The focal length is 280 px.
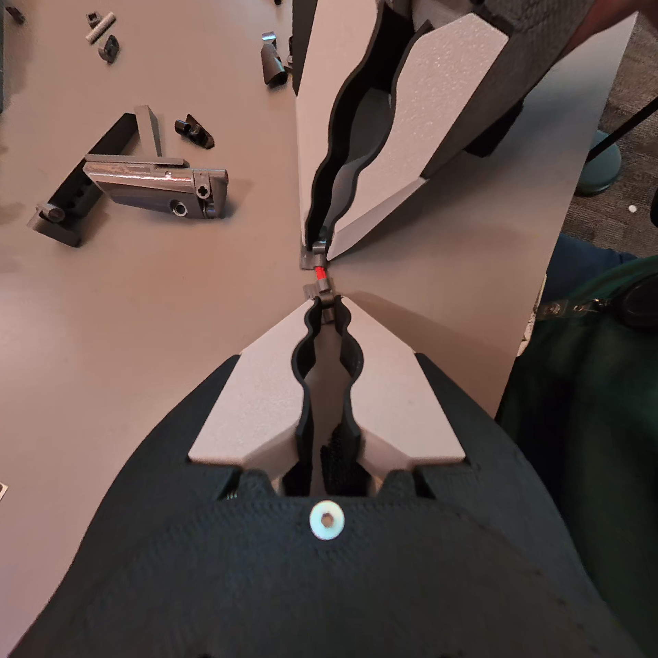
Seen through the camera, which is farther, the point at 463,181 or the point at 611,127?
the point at 611,127

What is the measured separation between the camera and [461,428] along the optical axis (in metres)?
0.069

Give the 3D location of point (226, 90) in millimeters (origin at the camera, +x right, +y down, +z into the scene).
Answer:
(-64, -149, 172)

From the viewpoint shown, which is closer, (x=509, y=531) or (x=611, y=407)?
(x=509, y=531)

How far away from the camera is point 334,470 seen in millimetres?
146

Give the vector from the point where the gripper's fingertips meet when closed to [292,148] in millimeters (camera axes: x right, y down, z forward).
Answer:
(-22, -94, 16)

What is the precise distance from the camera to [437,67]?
0.088 metres

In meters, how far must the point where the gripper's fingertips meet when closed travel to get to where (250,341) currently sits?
0.050

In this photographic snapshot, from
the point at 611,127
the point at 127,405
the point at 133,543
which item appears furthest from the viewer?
the point at 611,127

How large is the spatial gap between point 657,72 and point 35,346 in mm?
1869

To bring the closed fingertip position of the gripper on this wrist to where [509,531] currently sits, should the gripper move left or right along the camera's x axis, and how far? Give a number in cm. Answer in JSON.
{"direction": "right", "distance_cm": 3.3}

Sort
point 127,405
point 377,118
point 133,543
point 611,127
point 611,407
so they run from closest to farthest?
point 133,543
point 611,407
point 127,405
point 377,118
point 611,127

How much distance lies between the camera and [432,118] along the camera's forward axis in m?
0.095

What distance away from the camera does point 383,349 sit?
97 millimetres

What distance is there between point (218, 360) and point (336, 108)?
0.426 feet

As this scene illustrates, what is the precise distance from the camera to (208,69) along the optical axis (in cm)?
17.4

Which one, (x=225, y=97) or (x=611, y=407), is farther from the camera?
(x=225, y=97)

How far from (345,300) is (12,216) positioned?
0.204 metres

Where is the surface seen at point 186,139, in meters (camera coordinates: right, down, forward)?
(-0.087, -0.115, 0.169)

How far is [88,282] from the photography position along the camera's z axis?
0.518 feet

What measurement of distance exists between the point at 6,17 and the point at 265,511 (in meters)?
0.330

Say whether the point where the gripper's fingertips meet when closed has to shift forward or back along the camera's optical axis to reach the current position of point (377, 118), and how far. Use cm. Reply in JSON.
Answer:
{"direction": "forward", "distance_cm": 1.8}

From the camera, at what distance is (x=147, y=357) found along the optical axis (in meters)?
0.153

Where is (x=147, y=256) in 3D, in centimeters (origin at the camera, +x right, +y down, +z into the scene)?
(-10.5, -4.2, 16.0)

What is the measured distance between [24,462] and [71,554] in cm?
5.4

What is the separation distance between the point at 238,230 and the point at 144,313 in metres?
0.071

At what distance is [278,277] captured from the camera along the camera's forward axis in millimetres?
159
